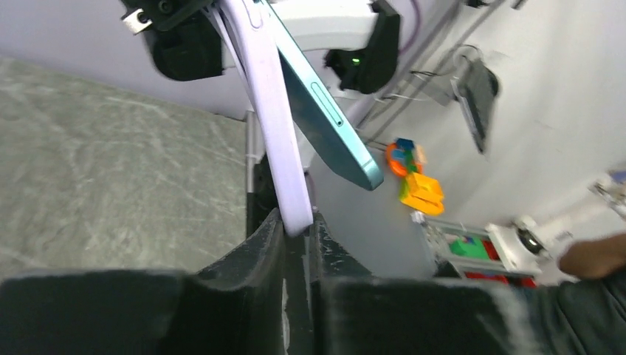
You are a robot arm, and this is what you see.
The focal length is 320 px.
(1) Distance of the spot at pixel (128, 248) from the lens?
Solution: 51.1 cm
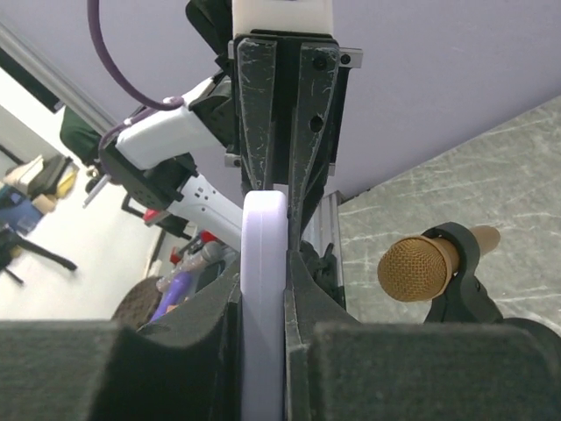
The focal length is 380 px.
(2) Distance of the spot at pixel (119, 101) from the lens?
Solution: 77.5 cm
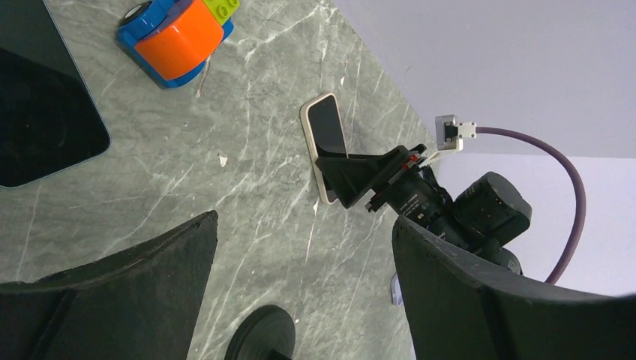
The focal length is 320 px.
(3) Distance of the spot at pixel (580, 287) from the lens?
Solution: 77.4 cm
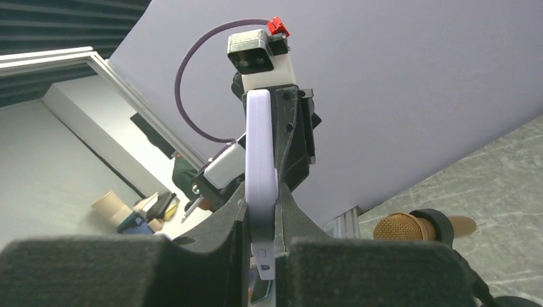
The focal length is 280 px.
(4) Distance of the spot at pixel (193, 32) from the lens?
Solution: 76.8 cm
